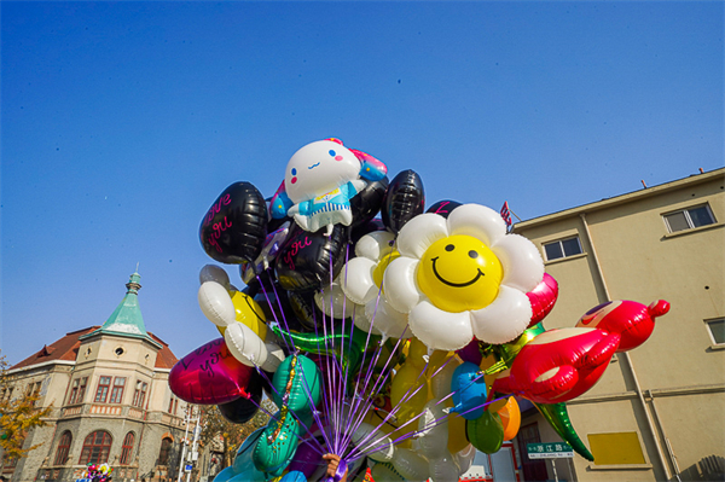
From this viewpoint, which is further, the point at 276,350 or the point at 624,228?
the point at 624,228

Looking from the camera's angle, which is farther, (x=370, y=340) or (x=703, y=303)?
(x=703, y=303)

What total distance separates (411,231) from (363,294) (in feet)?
3.59

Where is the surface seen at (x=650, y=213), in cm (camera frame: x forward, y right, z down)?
(1237, 855, -82)

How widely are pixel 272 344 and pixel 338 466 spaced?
200 cm

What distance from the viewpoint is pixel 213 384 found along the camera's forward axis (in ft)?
20.2

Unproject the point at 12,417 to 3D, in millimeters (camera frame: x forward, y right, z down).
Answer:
(18344, -15396, 7764)

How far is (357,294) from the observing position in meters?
5.71

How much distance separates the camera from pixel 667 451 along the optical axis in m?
10.2

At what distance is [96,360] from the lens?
938 inches

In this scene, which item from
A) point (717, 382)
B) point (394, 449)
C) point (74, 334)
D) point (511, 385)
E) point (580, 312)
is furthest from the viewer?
point (74, 334)

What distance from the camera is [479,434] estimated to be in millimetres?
5203

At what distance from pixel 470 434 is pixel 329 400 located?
2.00 m

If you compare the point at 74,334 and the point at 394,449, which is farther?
the point at 74,334

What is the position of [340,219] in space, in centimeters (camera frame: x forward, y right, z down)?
(592, -32, -31)

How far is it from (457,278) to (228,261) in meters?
3.48

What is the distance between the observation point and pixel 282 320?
6.61 metres

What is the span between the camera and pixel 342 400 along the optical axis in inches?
220

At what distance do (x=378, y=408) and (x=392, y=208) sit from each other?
9.79 ft

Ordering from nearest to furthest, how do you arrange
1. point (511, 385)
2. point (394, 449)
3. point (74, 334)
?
1. point (511, 385)
2. point (394, 449)
3. point (74, 334)

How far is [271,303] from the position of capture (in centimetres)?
660

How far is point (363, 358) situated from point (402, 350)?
2.13ft

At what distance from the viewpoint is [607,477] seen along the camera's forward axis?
10641 millimetres
